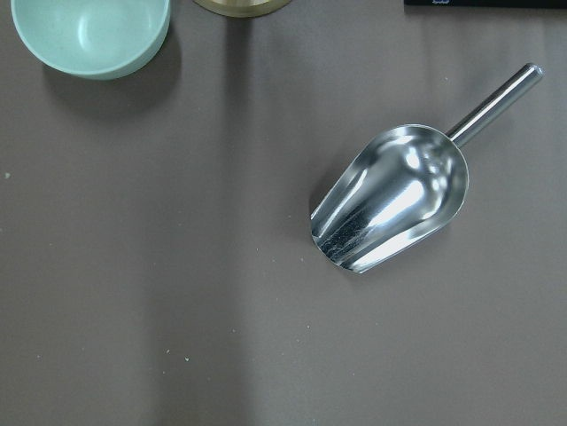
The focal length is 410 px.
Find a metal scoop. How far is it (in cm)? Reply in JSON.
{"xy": [402, 190], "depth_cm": 37.2}
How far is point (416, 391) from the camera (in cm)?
38.6
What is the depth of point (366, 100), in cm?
40.1
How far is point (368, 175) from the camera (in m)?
0.370
